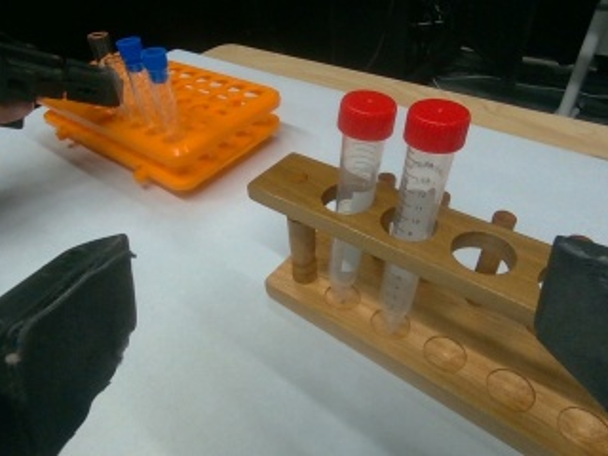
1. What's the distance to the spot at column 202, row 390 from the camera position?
That's 21.1 cm.
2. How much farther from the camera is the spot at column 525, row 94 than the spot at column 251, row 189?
Around 155.3 cm, I think.
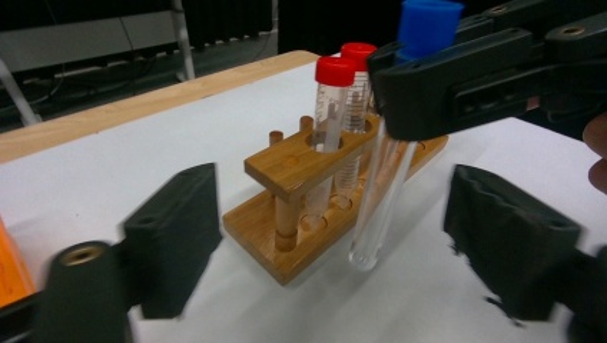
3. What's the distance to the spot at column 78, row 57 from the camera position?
That's 139.9 cm.
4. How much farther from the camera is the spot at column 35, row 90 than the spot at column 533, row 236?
Around 153.7 cm, I think.
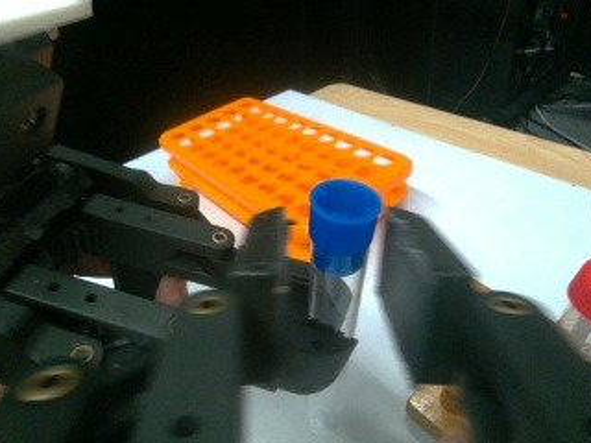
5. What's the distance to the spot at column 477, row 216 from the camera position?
That's 33.3 cm.
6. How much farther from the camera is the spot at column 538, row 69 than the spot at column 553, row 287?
Around 136.9 cm, I think.
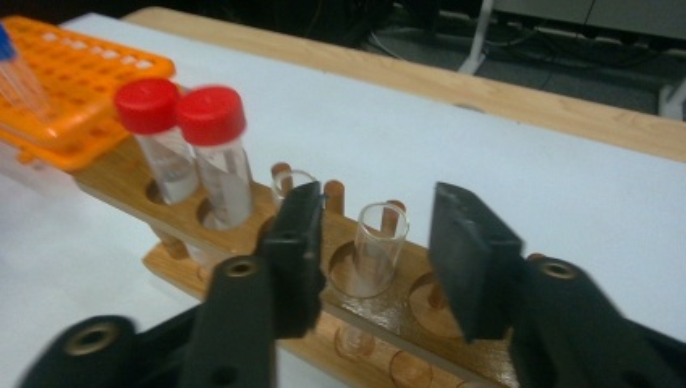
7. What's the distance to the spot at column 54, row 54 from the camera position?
That's 32.8 cm.
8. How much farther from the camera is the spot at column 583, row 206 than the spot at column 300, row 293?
Around 17.2 cm, I think.
